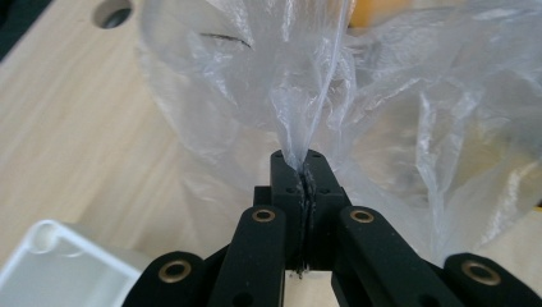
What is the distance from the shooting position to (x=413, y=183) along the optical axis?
21.2 centimetres

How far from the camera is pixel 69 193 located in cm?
25.2

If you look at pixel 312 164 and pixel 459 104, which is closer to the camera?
pixel 312 164

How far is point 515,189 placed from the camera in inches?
8.01

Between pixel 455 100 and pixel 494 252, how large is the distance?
12.0 cm

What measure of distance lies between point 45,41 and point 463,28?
16.93 inches

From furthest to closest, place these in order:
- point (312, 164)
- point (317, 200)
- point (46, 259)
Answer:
point (46, 259) > point (312, 164) > point (317, 200)

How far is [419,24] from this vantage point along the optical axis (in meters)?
0.24

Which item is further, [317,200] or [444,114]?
[444,114]

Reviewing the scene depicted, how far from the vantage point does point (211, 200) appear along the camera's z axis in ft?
0.78

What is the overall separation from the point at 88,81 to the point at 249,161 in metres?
0.21

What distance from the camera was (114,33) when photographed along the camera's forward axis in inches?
12.27

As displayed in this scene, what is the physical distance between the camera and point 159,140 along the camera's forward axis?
26.2 centimetres

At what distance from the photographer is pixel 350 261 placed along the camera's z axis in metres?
0.06

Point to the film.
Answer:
[301, 108]

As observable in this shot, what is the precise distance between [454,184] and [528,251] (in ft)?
0.23

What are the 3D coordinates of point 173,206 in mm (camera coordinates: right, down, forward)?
(-85, 46, 239)

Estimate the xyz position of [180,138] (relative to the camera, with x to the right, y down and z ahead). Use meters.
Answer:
(-0.082, -0.014, 0.252)
